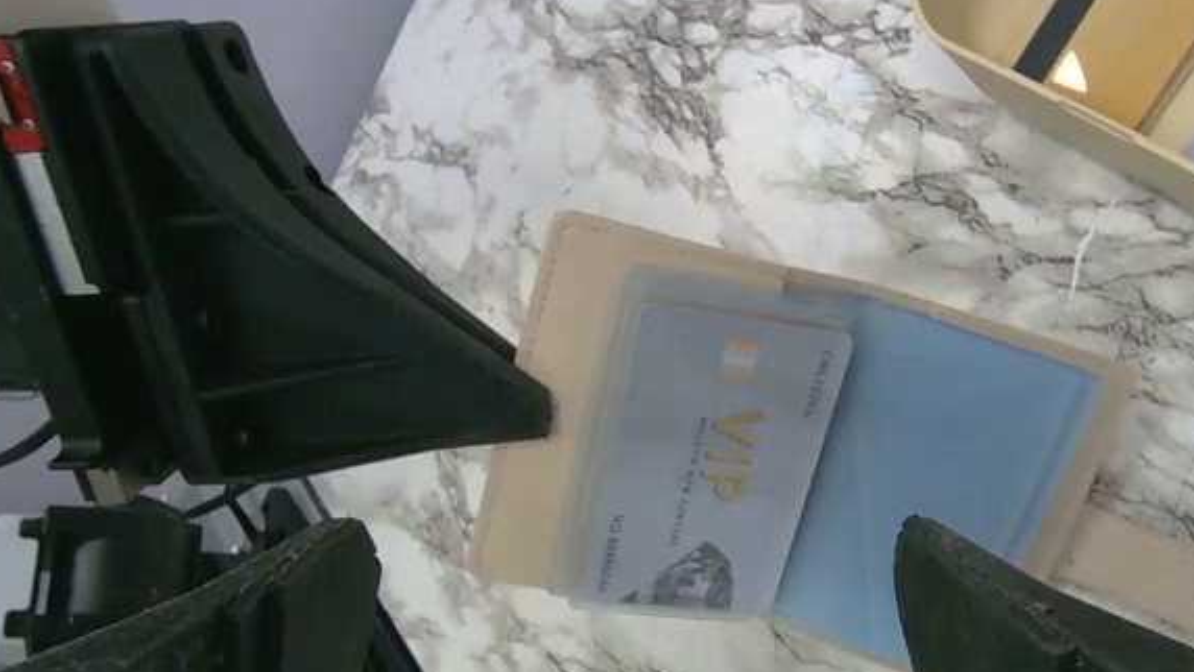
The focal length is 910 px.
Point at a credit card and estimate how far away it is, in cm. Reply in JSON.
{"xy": [714, 428], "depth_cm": 22.1}
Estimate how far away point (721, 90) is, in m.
0.397
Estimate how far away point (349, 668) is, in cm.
13.7
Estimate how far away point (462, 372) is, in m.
0.215
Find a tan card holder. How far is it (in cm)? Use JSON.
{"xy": [1169, 579], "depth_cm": 23.8}
